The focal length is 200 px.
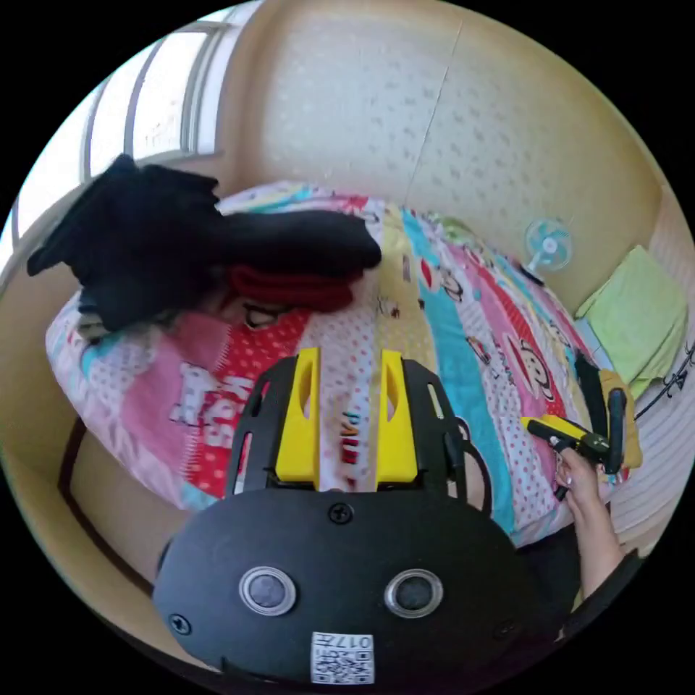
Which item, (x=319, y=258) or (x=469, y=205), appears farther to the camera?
(x=469, y=205)

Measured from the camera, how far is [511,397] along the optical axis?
311 mm

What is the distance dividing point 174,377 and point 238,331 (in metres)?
0.109

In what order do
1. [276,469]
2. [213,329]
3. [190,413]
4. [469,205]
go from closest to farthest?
1. [276,469]
2. [190,413]
3. [213,329]
4. [469,205]

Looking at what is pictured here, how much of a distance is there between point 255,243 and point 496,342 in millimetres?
515

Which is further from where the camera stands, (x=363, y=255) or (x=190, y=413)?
(x=363, y=255)

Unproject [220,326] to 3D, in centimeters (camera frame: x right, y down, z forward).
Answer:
(-18.8, -4.0, 26.3)

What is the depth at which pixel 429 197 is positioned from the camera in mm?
1016

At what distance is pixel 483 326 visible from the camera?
432 millimetres

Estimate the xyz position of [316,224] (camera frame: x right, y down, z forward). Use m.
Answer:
(-0.052, -0.203, 0.281)

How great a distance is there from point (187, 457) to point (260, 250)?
262 mm

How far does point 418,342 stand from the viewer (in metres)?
0.331

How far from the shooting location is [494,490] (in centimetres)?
19.3

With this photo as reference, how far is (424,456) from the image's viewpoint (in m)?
0.066

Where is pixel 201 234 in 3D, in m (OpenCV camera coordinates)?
(-0.209, -0.170, 0.215)

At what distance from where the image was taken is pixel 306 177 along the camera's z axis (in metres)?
1.048

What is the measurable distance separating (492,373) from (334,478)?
345mm

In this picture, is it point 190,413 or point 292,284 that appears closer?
point 190,413

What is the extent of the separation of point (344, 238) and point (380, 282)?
153mm

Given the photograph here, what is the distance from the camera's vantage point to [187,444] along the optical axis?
158 mm

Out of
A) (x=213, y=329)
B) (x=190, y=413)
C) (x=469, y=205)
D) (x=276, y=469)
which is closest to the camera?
(x=276, y=469)

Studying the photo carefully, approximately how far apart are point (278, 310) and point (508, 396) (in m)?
0.436

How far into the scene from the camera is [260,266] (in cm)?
25.0
